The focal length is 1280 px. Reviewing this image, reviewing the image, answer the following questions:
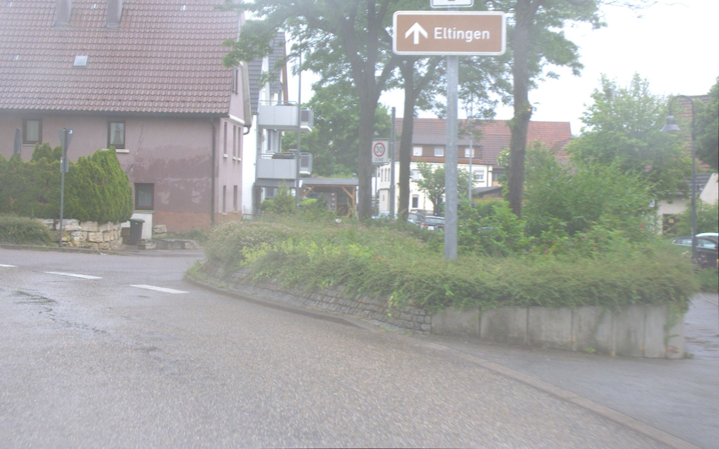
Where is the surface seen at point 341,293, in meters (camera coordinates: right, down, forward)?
(-0.19, 0.87, 15.37)

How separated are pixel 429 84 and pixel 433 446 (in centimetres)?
2141

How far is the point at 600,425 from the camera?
8677mm

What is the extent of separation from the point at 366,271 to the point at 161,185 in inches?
1440

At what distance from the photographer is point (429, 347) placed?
12770 mm

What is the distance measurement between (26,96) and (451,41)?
38.4 meters

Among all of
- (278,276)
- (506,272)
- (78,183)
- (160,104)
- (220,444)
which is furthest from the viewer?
(160,104)

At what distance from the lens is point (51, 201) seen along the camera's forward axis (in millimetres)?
38410

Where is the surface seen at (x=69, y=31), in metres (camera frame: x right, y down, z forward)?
(-11.77, -7.65, 52.50)

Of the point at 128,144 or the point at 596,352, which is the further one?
the point at 128,144

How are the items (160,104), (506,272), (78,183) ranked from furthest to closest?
(160,104)
(78,183)
(506,272)

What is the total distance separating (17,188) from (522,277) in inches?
1065

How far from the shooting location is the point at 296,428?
8440mm

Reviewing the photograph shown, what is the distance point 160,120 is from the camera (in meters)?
50.1

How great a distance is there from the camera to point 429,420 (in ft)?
28.8

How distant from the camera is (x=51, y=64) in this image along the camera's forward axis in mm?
51532

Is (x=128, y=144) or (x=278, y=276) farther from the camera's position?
(x=128, y=144)

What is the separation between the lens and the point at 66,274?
21510mm

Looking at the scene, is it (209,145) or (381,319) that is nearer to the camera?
(381,319)

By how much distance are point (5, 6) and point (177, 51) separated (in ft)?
27.8

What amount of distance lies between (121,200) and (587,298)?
92.8 feet

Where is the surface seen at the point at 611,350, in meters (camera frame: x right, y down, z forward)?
(2.71, 1.37, 13.66)

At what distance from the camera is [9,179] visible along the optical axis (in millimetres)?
38152
